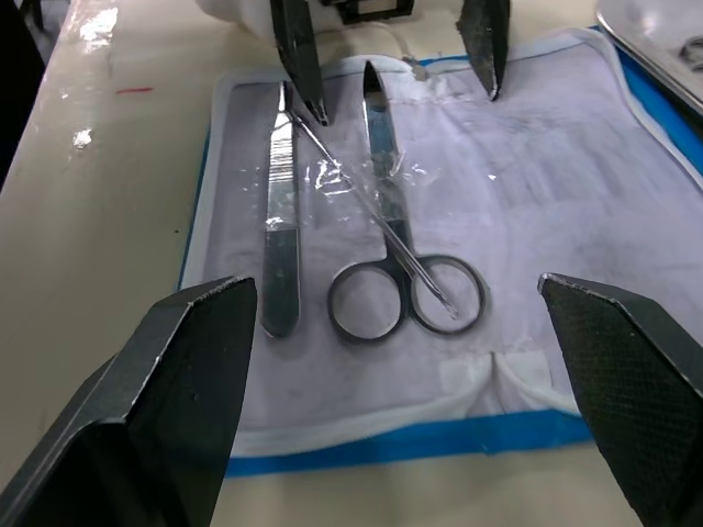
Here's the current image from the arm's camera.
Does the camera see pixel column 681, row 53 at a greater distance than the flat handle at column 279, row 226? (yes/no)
yes
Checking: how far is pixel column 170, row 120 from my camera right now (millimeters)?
About 174 mm from the camera.
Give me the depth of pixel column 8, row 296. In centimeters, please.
Looks like 13.0 cm.
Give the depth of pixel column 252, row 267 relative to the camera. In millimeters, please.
Close to 128 mm.
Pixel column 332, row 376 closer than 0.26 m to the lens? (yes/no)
yes
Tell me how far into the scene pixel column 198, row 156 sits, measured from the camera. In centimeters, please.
Estimated at 16.2 cm.
